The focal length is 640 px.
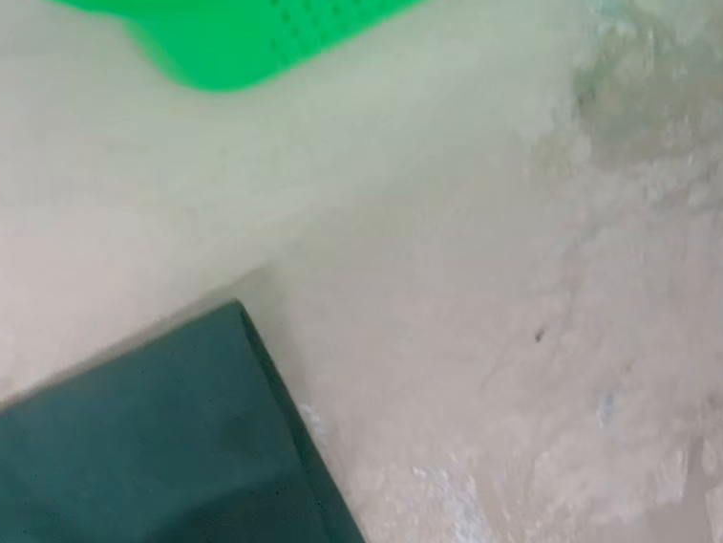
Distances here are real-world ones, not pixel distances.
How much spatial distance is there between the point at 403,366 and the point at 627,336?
0.068 m

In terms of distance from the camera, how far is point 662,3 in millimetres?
255

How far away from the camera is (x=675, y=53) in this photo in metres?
0.249

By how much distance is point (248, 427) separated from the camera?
196mm

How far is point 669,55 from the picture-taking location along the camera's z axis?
0.814 feet

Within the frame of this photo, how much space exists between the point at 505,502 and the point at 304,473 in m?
0.060

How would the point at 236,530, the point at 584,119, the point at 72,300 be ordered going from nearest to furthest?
the point at 236,530, the point at 72,300, the point at 584,119

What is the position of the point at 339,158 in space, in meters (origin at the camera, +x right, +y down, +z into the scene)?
(-0.010, -0.036, 0.229)

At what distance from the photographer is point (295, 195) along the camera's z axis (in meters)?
0.224

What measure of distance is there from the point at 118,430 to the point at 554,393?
136 mm

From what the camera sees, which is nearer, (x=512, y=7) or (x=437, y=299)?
(x=437, y=299)

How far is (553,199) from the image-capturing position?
229mm

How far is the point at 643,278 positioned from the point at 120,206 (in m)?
0.173

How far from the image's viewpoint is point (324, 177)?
0.227m

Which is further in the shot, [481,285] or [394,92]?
[394,92]

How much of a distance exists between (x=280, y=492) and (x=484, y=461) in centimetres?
6.2

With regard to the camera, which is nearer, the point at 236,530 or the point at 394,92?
the point at 236,530

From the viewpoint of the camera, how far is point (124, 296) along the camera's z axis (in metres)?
0.209

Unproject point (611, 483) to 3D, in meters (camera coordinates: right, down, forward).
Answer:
(0.071, 0.059, 0.201)

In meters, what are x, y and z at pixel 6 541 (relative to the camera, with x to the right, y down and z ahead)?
(-0.111, 0.079, 0.180)

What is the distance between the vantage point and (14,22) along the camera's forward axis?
241 mm

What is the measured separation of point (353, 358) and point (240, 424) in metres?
0.041

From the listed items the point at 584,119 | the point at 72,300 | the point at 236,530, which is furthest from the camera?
the point at 584,119
